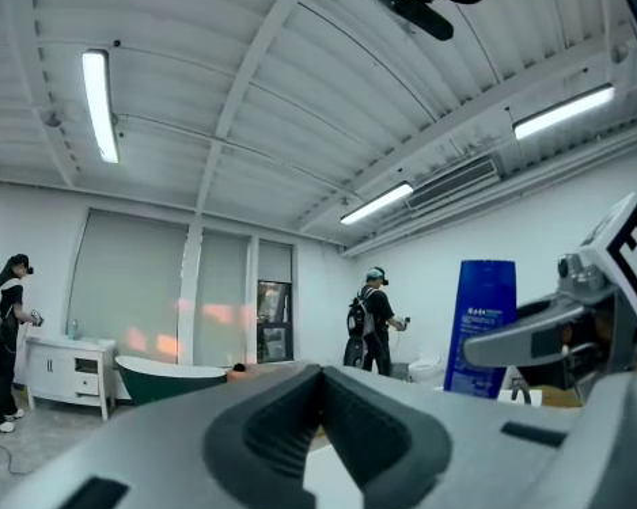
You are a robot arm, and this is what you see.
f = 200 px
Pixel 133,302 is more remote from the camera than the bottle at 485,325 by 1.96 m.
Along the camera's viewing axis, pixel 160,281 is 2.38 m out.
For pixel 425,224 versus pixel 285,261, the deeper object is pixel 285,261.
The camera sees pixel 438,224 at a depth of 3.03 m.
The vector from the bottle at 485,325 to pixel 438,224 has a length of 3.45 m.
